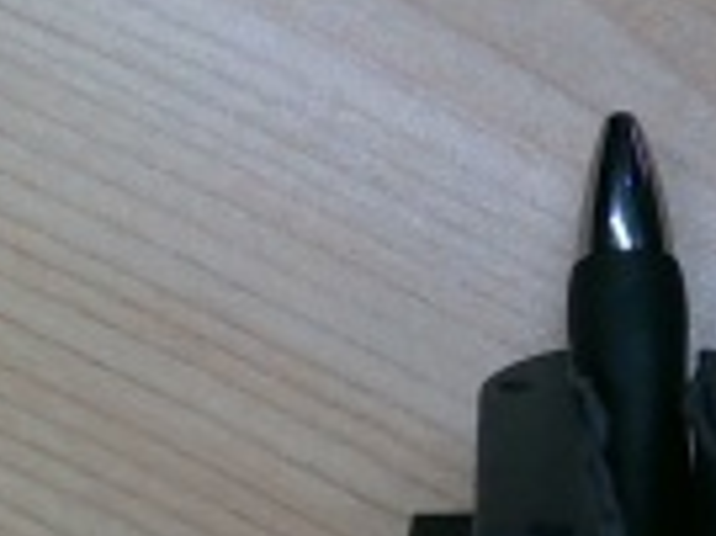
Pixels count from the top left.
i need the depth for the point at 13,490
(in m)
0.118 m
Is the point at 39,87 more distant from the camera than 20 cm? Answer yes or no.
no
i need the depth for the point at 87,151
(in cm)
13.1 cm
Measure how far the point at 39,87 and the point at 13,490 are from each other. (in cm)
4.4 cm
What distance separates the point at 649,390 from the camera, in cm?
9.0 cm
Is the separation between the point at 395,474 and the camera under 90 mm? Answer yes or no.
no
